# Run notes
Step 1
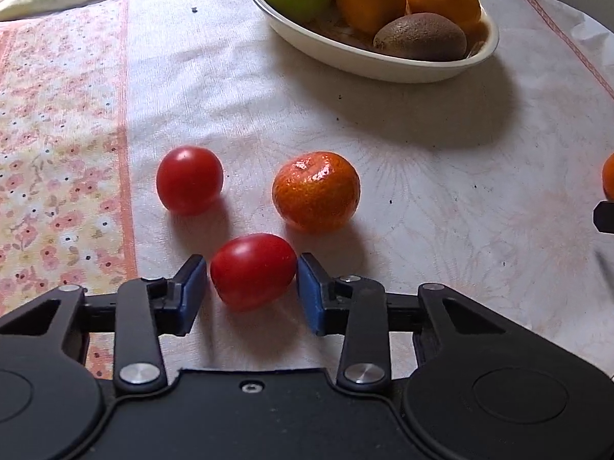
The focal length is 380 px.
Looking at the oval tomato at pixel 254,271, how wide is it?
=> Somewhere near 3.5 centimeters.
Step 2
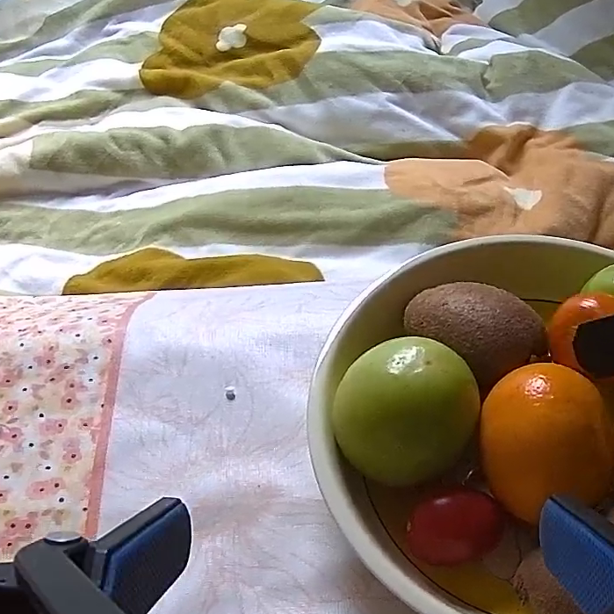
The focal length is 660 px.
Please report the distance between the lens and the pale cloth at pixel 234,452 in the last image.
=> I'd say 27.7 centimeters.
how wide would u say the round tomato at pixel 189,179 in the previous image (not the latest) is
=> I'd put it at 3.2 centimeters.
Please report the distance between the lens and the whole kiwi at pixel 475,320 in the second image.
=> Roughly 25.9 centimeters from the viewpoint.
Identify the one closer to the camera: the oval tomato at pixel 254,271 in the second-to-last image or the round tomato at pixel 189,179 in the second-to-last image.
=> The oval tomato, it seems.
